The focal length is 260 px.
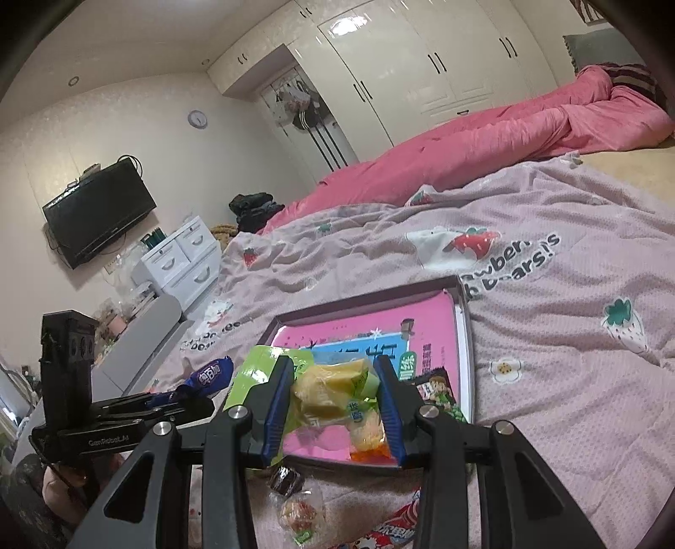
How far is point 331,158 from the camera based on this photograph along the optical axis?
3069mm

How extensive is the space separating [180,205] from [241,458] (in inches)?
87.22

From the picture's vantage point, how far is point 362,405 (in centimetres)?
10.4

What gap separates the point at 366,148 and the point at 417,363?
8.531 feet

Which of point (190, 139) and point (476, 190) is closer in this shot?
point (476, 190)

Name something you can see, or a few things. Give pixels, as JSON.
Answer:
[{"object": "glossy cream wardrobe doors", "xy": [379, 63]}]

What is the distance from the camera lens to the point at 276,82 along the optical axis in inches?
96.45

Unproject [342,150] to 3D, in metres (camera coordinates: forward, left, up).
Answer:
(2.943, -0.101, 1.853)

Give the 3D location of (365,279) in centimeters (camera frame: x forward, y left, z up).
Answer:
(44.1, -5.3, 2.7)

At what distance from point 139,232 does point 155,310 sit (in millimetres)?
717

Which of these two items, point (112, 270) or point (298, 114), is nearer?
point (112, 270)

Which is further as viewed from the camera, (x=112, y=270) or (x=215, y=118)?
(x=215, y=118)

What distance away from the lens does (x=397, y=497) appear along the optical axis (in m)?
0.16

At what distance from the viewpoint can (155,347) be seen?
3.621 ft

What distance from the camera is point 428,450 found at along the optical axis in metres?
0.06

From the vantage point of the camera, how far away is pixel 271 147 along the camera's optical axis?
289.2cm

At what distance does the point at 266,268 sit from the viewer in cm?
71.8

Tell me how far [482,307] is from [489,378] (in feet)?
0.31
